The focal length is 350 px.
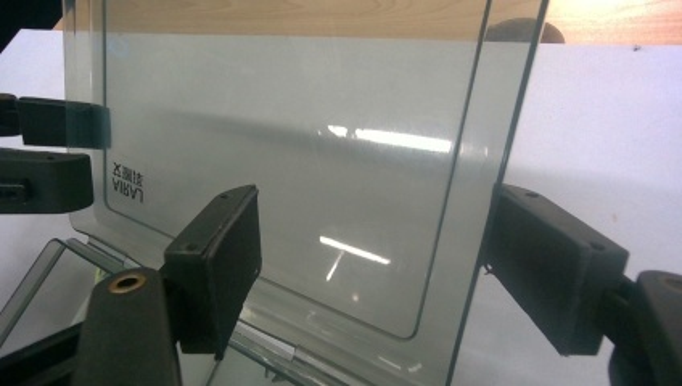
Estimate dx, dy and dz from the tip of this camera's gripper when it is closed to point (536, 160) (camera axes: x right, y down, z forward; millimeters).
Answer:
(79, -21, 44)

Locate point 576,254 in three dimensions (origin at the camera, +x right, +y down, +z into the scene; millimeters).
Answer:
(44, 12, 65)

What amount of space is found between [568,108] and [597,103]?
12 mm

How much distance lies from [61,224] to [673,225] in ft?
1.121

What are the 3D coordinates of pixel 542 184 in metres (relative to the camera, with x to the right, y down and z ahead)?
(0.088, -0.004, 0.151)

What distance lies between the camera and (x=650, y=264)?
12.8 cm

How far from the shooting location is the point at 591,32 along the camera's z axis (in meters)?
0.197

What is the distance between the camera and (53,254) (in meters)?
0.179

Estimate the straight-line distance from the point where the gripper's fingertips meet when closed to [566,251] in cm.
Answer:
5.7

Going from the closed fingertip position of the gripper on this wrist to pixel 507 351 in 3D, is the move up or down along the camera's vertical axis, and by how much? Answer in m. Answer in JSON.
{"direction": "down", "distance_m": 0.053}

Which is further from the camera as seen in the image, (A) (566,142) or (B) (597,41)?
(B) (597,41)

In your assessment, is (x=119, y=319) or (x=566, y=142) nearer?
(x=119, y=319)

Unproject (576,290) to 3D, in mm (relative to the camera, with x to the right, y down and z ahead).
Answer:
(44, 18, 65)

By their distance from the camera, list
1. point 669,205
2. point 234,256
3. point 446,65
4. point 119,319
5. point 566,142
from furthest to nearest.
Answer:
point 446,65 > point 566,142 > point 669,205 > point 234,256 > point 119,319

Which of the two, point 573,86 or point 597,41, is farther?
point 597,41

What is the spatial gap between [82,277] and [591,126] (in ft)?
0.889

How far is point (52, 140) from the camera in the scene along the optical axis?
18.0 centimetres

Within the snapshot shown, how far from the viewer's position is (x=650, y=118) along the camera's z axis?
0.486ft

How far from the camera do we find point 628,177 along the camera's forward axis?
142 mm

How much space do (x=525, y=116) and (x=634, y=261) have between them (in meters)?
0.075

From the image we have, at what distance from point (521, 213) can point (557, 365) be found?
0.260 feet

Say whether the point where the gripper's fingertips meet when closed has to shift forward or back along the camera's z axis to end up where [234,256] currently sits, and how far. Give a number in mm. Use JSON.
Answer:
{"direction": "back", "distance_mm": 36}

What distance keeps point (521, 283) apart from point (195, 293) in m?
0.072

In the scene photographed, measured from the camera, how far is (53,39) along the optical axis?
374 millimetres

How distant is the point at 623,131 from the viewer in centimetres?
15.0

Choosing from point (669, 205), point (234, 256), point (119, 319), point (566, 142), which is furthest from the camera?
point (566, 142)

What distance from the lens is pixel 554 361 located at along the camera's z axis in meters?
0.125
